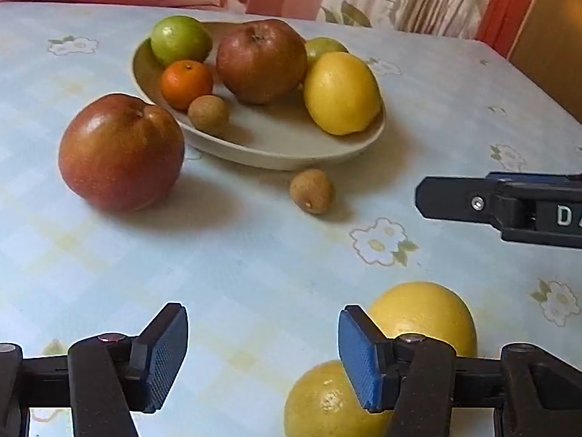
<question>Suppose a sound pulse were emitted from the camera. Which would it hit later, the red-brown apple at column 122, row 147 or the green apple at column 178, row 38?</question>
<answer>the green apple</answer>
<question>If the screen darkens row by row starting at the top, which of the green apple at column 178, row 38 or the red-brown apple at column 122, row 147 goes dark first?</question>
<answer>the green apple</answer>
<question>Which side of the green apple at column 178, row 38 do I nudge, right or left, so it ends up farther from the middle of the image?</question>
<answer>right</answer>
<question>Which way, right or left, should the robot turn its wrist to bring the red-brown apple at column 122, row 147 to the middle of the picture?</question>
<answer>left</answer>
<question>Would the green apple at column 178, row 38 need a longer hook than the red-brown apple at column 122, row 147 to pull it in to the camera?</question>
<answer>yes</answer>
